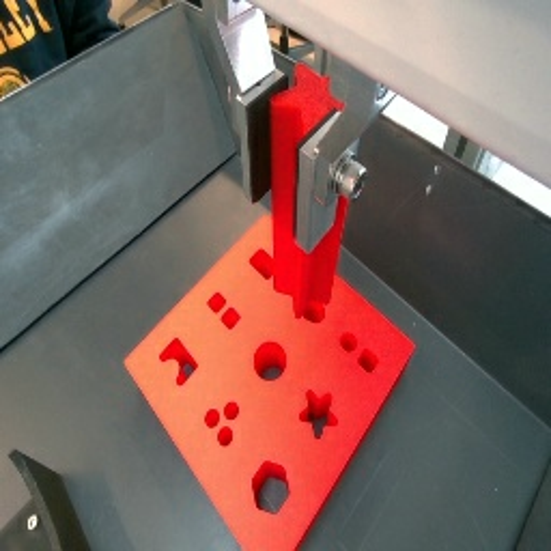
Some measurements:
Tell me: the surface at (x=117, y=231) or the surface at (x=231, y=334), which is nearer the camera?
1. the surface at (x=231, y=334)
2. the surface at (x=117, y=231)
1. the surface at (x=231, y=334)
Tell me: the surface at (x=326, y=334) or the surface at (x=487, y=199), which is nearer the camera?
1. the surface at (x=487, y=199)
2. the surface at (x=326, y=334)
1. the surface at (x=487, y=199)
What's the depth of the surface at (x=201, y=403) in this frame?
1. 74.8 centimetres
2. 7.6 centimetres
3. 34.8 centimetres
4. 16.2 centimetres
3. 34.8 centimetres
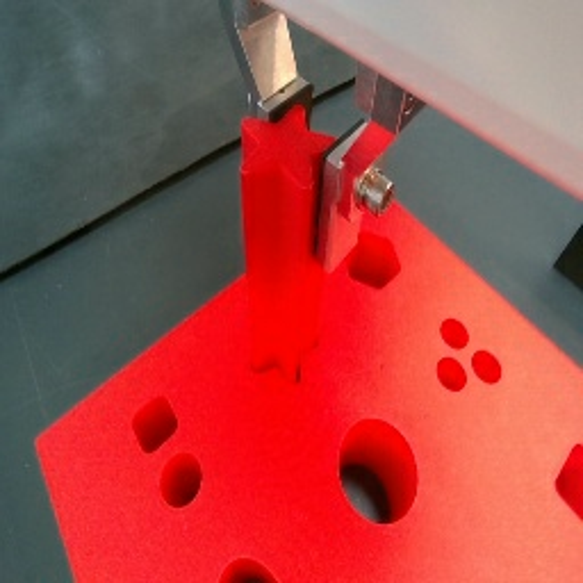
Tell me: the surface at (x=413, y=420) or the surface at (x=176, y=85), which is nearer the camera?
1. the surface at (x=413, y=420)
2. the surface at (x=176, y=85)
1. the surface at (x=413, y=420)
Tell me: the surface at (x=281, y=103) or the surface at (x=190, y=449), which is nearer the camera?
1. the surface at (x=190, y=449)
2. the surface at (x=281, y=103)
2. the surface at (x=281, y=103)
What's the depth of the surface at (x=518, y=408) in this frame?
1. 34.9 centimetres
2. 8.8 centimetres
3. 69.6 centimetres
4. 17.5 centimetres
4. 17.5 centimetres
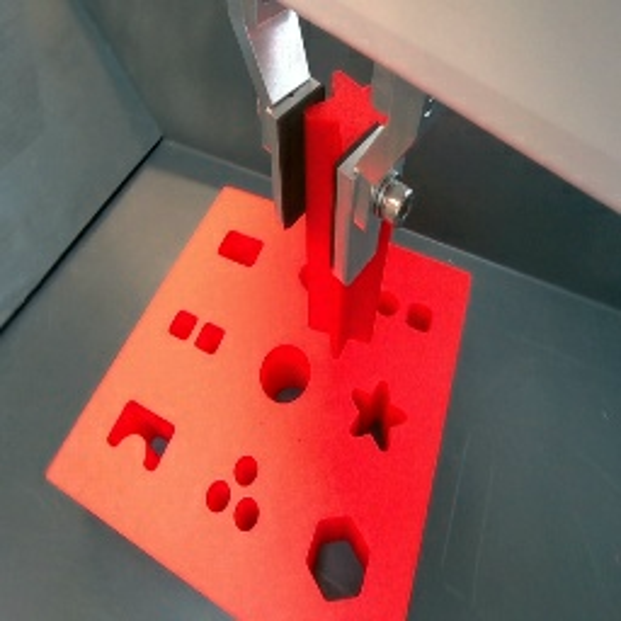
Tell me: the surface at (x=333, y=314) or the surface at (x=605, y=498), which is nearer the camera?
1. the surface at (x=605, y=498)
2. the surface at (x=333, y=314)
2. the surface at (x=333, y=314)
Tell me: the surface at (x=549, y=42) or the surface at (x=195, y=314), which is nearer the camera?
1. the surface at (x=549, y=42)
2. the surface at (x=195, y=314)
1. the surface at (x=549, y=42)
What's the depth of the surface at (x=457, y=447) in this frame?
1. 28.8 centimetres
2. 3.2 centimetres
3. 6.7 centimetres
4. 13.9 centimetres
1. 28.8 centimetres
